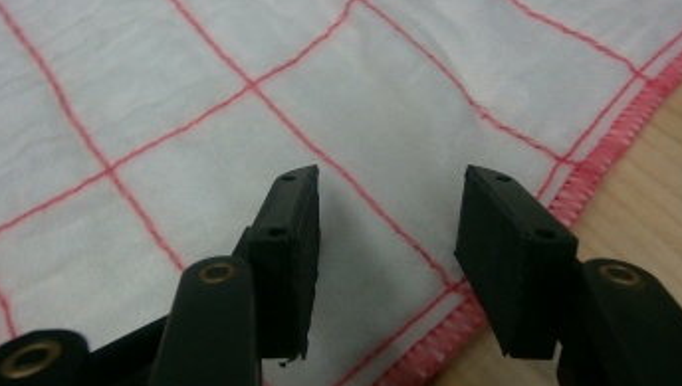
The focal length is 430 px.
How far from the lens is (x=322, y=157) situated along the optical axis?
14.1 cm

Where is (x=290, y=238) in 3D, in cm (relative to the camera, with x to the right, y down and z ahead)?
(-0.9, 0.8, 7.4)

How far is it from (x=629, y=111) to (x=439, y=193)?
3.31 inches

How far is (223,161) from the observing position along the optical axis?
14.5 centimetres

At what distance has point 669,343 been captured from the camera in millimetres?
53

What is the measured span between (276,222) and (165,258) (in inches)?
2.95

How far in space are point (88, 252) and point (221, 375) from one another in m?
0.11

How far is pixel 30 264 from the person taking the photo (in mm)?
139

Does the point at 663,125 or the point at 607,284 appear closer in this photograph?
the point at 607,284

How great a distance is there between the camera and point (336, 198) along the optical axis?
0.430ft

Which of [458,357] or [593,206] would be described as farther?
[593,206]

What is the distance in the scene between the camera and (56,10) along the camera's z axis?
0.600 ft

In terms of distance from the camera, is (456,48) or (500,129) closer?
(500,129)

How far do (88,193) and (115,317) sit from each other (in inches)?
2.08

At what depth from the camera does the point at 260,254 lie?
0.07 meters

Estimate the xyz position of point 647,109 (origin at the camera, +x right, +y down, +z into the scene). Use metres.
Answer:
(0.110, -0.030, 0.152)

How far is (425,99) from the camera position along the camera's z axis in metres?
0.15

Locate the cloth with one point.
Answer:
(385,193)
